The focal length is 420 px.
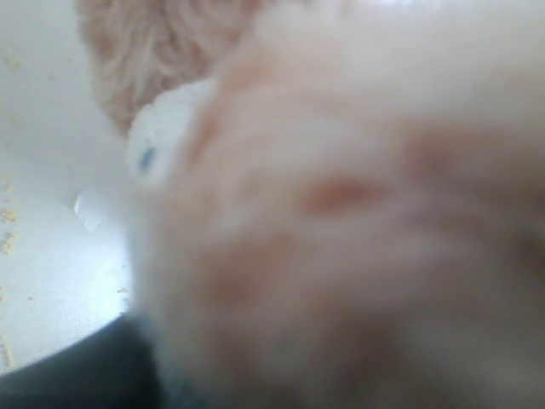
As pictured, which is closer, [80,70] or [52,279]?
[52,279]

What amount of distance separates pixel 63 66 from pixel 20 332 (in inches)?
4.99

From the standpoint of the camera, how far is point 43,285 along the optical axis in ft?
0.639

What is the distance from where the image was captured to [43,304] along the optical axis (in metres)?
0.194

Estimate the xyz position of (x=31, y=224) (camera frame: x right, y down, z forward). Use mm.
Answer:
(-108, 18, 191)

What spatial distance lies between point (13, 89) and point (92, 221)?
7.5cm

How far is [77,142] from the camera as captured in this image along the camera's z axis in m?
0.219

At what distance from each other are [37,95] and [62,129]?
0.020 meters

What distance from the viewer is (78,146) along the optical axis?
0.219m

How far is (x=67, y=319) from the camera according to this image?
0.207 m

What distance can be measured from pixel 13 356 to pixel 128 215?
0.312ft

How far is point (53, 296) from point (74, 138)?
0.078 m

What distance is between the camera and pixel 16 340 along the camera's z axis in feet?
0.591

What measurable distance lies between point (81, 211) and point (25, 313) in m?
0.055

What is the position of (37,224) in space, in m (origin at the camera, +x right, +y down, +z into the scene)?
(-0.107, 0.018, 0.193)

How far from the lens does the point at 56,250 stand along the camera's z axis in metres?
0.203

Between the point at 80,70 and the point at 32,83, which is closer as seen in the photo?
the point at 32,83

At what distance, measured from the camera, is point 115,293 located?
23.9cm

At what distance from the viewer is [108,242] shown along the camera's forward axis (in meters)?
0.236

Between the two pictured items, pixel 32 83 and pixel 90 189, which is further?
pixel 90 189

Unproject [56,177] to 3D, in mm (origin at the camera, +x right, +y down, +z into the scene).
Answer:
(-104, -4, 205)
